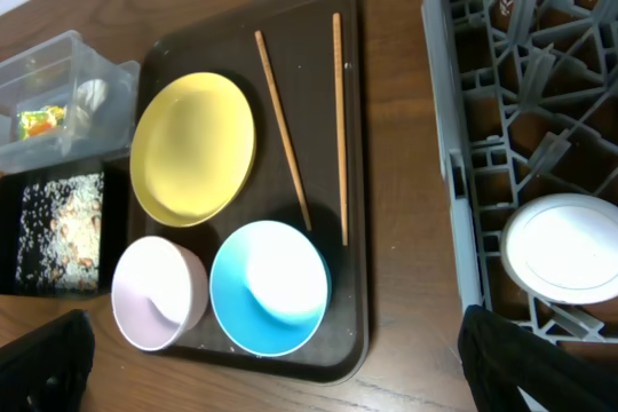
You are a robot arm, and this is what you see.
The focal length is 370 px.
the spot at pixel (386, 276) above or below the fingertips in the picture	above
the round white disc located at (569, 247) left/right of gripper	right
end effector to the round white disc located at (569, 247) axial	9 centimeters
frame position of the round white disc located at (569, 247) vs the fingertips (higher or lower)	higher
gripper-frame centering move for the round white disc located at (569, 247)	right by 16 centimeters and down by 3 centimeters
